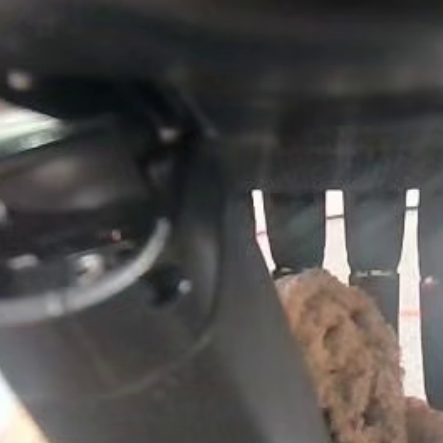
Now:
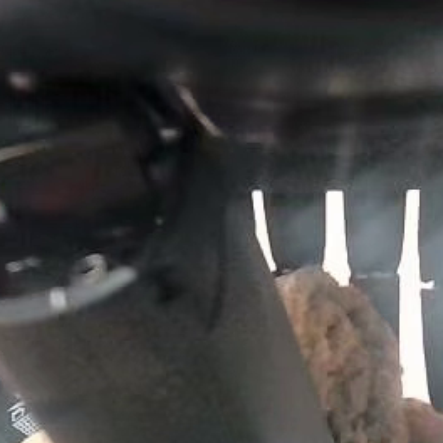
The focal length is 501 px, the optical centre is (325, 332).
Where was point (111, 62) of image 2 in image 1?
on the gripper
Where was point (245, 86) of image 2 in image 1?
on the gripper
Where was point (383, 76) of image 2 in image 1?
on the gripper
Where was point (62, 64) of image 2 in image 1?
on the gripper
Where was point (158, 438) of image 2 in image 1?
on the gripper
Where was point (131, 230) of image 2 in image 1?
on the gripper
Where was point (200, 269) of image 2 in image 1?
on the gripper
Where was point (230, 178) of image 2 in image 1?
on the gripper
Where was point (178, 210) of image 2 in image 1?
on the gripper
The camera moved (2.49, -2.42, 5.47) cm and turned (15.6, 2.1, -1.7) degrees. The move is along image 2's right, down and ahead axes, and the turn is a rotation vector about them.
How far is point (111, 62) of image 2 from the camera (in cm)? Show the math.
Match in image 1: it moves with the camera, so can't triangulate
Estimated depth ~ 4.6 cm
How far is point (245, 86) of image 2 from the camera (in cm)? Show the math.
Match in image 1: it moves with the camera, so can't triangulate
Estimated depth ~ 4.9 cm
